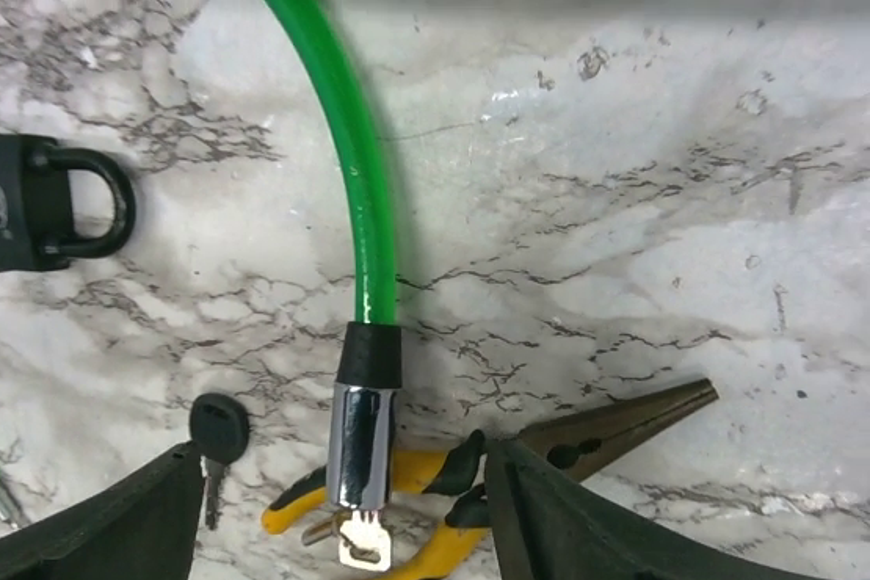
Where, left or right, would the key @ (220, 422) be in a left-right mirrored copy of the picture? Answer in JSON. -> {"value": "right"}
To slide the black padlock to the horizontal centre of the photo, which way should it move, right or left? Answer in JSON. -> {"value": "right"}
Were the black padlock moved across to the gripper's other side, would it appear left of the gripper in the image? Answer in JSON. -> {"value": "no"}
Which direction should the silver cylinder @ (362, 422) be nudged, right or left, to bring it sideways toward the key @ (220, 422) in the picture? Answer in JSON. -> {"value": "left"}
